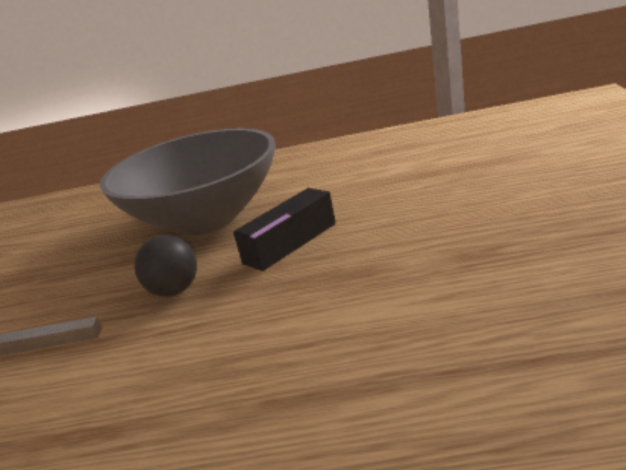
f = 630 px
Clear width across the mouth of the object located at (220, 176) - 13.8 cm
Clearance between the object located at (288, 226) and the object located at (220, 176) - 3.0 cm
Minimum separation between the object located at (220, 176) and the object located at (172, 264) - 3.1 cm
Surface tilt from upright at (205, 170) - 42°
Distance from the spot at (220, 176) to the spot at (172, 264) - 17.9 cm
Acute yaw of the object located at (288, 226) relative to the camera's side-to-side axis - 46°
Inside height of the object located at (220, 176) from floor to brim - 5.3 cm
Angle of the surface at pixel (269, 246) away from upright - 0°
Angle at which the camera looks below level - 26°
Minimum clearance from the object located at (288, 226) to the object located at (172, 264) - 3.1 cm
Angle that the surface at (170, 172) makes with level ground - 52°
